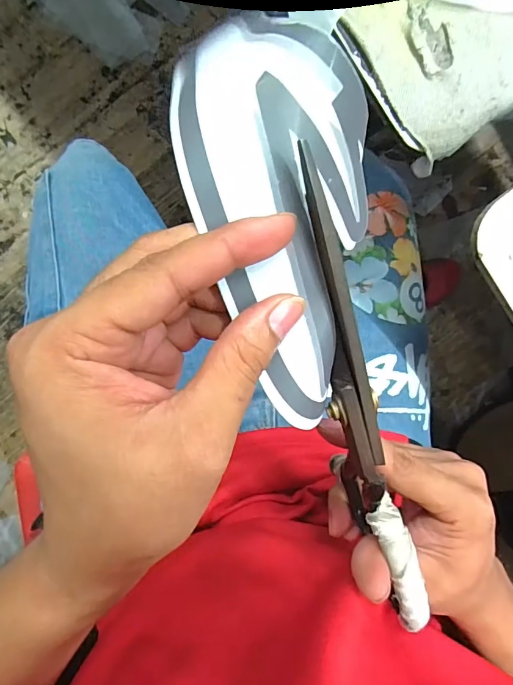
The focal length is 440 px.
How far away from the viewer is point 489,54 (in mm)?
271

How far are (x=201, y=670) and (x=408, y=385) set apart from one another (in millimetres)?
296

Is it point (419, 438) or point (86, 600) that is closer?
point (86, 600)

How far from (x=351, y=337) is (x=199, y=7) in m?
1.087

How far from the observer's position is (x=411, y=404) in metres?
0.429

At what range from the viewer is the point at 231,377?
0.462 feet

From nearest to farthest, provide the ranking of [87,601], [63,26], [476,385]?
[87,601] < [63,26] < [476,385]

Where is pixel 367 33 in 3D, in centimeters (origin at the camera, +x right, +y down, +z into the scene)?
(6.6, -18.3, 25.9)

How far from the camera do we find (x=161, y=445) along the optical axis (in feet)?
0.425

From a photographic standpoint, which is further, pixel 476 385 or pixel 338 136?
pixel 476 385

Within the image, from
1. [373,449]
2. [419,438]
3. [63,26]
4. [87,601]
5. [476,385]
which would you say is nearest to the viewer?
[87,601]

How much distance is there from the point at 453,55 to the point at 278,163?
0.204m

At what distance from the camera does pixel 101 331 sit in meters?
0.131

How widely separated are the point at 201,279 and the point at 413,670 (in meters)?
0.260

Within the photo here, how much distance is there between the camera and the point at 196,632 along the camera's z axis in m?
0.263

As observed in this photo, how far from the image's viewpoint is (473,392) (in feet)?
3.823

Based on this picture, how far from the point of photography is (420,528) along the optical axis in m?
0.234

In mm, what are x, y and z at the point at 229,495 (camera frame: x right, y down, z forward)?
(-21, 122, 348)

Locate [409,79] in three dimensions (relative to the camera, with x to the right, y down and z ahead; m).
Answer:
(0.093, -0.161, 0.266)

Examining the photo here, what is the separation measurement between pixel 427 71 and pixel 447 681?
0.357 m

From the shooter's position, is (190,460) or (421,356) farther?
(421,356)

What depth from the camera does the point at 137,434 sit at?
0.427 ft

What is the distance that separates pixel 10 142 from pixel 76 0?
33.2cm
